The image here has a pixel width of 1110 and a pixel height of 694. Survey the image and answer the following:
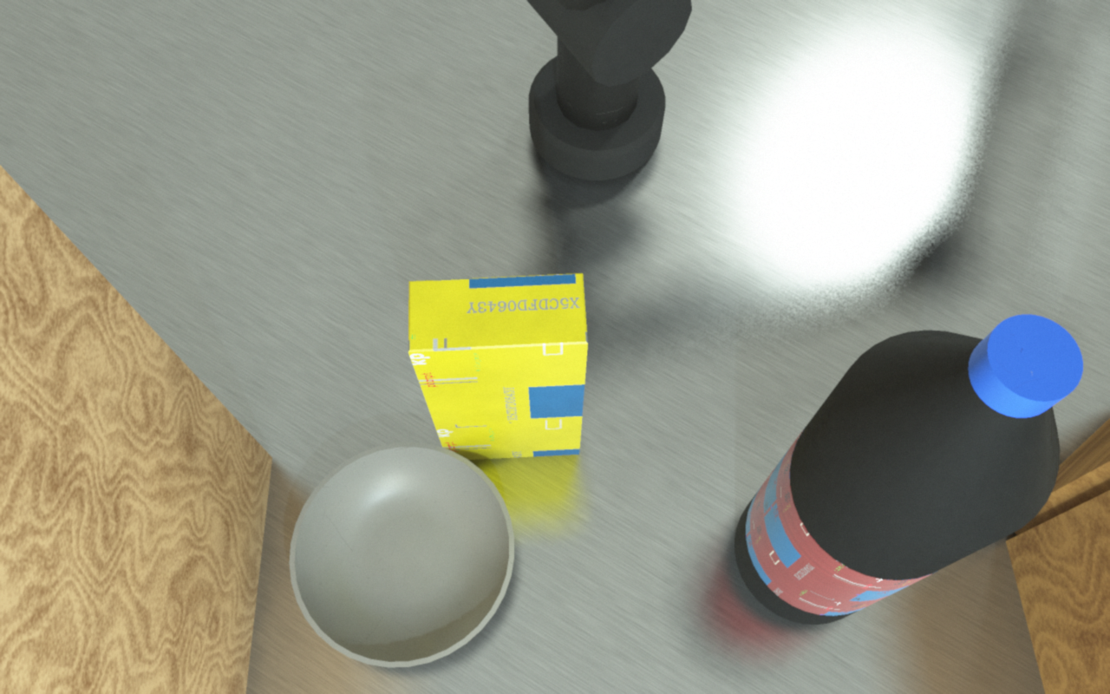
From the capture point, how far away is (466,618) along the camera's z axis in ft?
1.875

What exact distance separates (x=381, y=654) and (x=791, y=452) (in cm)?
25.8

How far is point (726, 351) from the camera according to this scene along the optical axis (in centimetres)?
65.2

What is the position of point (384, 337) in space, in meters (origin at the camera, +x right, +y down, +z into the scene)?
(-0.113, -0.006, 0.656)

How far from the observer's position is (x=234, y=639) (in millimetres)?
551

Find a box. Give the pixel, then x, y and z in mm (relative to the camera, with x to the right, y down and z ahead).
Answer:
[501, 363], at (-26, 8, 476)

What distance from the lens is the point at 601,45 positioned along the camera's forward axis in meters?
0.564

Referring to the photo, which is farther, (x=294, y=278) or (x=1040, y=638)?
(x=294, y=278)

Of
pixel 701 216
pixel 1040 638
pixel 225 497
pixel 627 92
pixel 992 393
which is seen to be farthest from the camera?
pixel 701 216

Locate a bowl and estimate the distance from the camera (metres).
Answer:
(401, 554), 0.597 metres

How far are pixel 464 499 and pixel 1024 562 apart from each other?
33.4cm

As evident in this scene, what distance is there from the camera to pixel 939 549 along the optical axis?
38.0cm

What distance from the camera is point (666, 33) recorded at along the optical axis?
23.46 inches

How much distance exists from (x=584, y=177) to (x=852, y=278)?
0.647 ft

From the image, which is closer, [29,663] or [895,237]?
[29,663]

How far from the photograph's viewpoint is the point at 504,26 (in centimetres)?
75.7

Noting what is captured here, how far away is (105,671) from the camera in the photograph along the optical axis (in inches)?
15.45

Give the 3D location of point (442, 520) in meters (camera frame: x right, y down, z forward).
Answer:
(-0.069, 0.106, 0.605)

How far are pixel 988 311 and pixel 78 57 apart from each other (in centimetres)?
68.3
